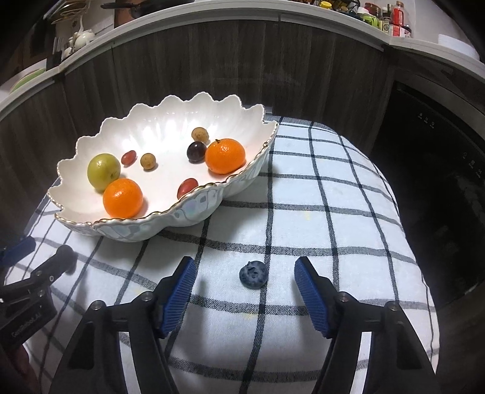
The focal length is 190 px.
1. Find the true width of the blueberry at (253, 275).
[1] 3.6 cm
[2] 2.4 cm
[2] 2.4 cm
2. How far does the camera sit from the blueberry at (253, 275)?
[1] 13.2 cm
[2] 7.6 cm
[1] 13.2 cm
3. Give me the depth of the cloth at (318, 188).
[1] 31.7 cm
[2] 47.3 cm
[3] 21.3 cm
[3] 21.3 cm
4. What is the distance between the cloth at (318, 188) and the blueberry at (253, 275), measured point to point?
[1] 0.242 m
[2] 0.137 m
[2] 0.137 m
